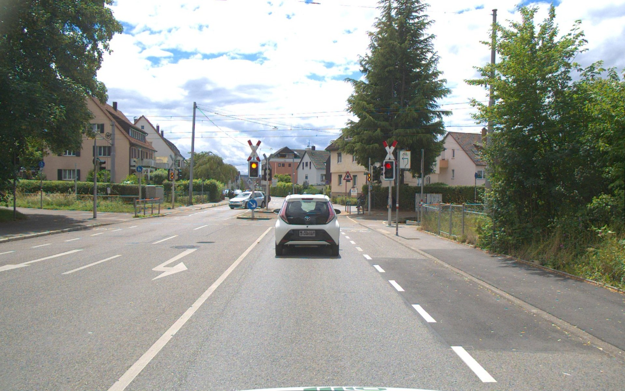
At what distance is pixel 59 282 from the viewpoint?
352 inches

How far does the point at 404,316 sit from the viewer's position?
653cm

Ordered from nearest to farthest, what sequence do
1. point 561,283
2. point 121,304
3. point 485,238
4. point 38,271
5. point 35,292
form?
point 121,304 → point 35,292 → point 561,283 → point 38,271 → point 485,238

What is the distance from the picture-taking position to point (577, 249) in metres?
10.9

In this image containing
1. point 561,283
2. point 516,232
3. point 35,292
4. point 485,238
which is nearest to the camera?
point 35,292

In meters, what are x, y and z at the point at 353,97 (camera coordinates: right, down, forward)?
(3.22, -8.14, 47.33)

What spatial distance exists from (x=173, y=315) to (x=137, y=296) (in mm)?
1405

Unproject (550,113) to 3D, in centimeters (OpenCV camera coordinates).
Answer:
(555, -179, 1254)

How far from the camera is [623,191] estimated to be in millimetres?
9496

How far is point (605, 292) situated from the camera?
7962 millimetres

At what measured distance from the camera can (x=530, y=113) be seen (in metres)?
12.4

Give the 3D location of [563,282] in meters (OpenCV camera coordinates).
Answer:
(4.21, 1.46, 8.98)

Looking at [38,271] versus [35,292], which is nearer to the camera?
[35,292]

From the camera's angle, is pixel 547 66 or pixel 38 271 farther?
pixel 547 66

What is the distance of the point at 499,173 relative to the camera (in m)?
13.7

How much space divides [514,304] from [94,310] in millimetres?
5761

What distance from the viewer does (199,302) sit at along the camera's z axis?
288 inches

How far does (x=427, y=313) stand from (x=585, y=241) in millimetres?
5793

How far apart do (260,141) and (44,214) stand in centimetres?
1243

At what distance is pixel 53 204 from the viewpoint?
34505mm

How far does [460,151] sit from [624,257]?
67697mm

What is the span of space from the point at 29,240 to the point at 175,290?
437 inches

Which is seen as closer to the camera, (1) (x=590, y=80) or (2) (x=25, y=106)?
(1) (x=590, y=80)
